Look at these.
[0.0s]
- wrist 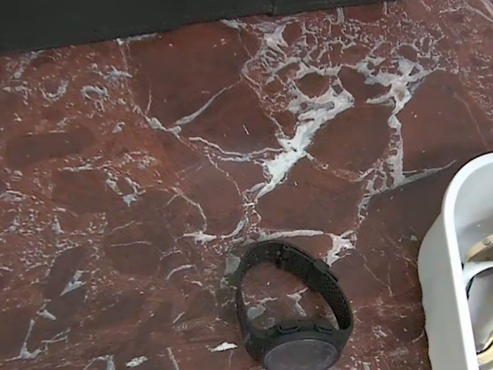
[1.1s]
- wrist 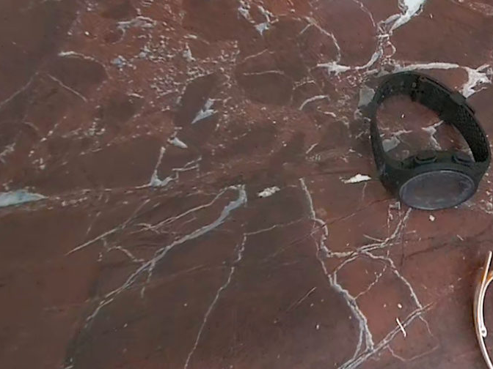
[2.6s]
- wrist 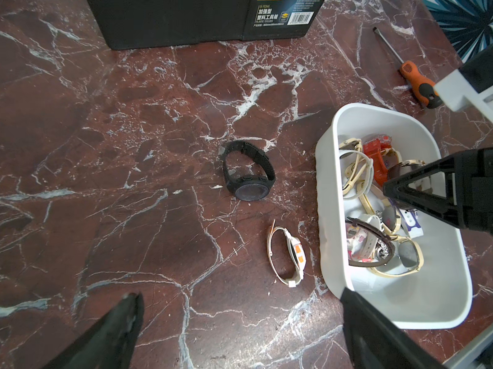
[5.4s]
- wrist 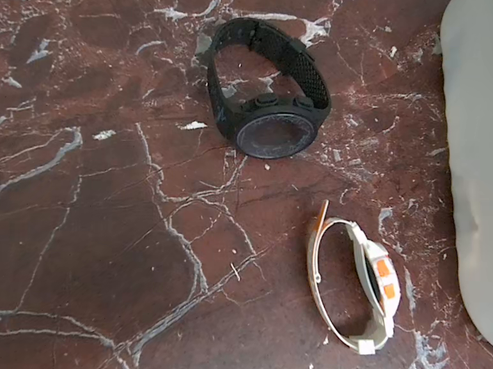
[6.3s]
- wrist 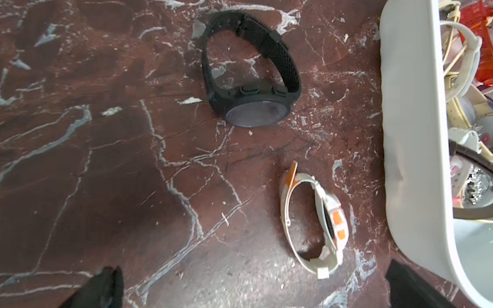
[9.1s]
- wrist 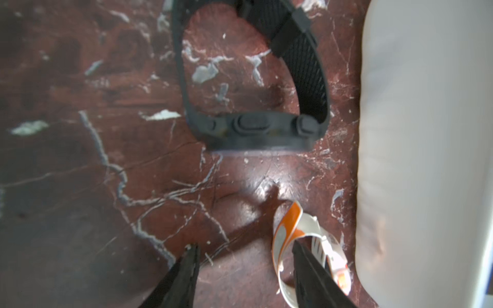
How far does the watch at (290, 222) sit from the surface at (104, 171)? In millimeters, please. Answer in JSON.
{"answer_mm": 95}
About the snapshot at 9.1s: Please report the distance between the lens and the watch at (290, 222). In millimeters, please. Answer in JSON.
{"answer_mm": 96}
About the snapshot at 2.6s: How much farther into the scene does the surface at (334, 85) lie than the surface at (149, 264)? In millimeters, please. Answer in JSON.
{"answer_mm": 146}
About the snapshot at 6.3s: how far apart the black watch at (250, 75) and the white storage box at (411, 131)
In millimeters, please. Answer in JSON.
{"answer_mm": 121}
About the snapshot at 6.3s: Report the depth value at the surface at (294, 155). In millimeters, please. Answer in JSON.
{"answer_mm": 210}
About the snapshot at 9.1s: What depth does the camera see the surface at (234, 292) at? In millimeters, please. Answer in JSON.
{"answer_mm": 110}
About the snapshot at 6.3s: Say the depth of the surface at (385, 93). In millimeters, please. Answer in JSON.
{"answer_mm": 222}
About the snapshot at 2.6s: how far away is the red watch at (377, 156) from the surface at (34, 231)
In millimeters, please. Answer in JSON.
{"answer_mm": 423}
